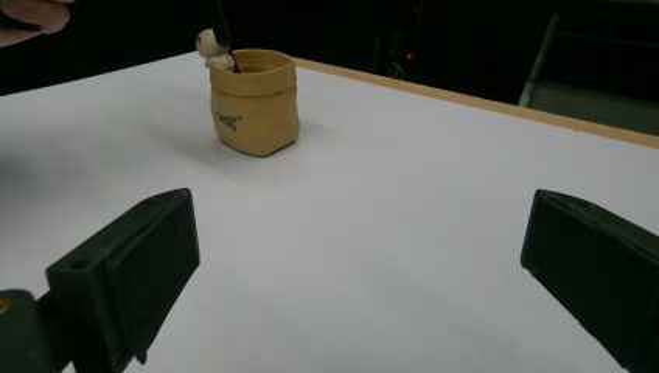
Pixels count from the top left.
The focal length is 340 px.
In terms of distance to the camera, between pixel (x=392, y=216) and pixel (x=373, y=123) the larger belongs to pixel (x=373, y=123).
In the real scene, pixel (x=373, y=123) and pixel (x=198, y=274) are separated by 0.243 m, point to point.
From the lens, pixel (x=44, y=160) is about 0.302 m away.
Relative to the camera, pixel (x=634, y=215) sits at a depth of 0.240 m.
